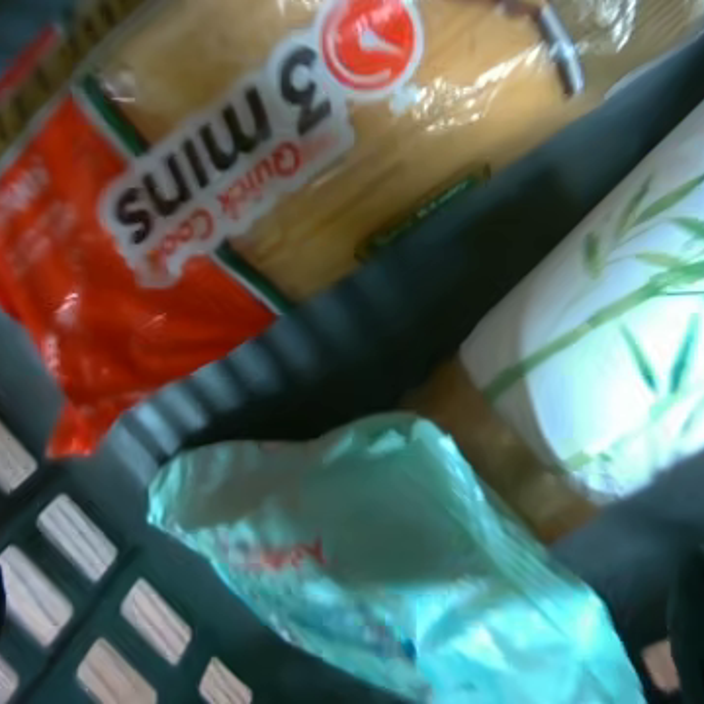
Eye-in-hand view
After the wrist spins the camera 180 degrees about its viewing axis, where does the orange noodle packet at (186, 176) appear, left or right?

Right.

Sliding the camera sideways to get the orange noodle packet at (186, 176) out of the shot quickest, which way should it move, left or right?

Right.

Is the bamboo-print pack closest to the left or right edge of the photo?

Right.

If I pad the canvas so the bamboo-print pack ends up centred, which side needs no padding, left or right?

Left.

